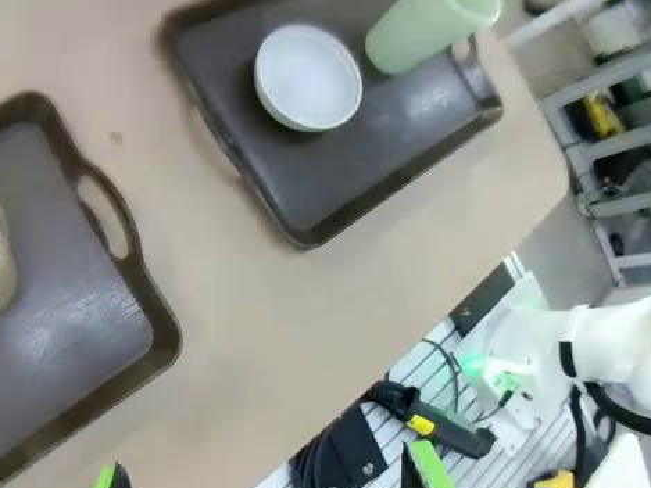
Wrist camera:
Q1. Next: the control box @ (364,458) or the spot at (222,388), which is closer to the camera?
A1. the spot at (222,388)

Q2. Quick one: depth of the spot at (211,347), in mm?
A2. 459 mm

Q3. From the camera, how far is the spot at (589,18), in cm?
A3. 260.9 cm

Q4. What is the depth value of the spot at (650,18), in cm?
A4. 307.2 cm

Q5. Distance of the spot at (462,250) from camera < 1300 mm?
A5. yes

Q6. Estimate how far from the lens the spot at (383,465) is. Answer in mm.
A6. 664 mm

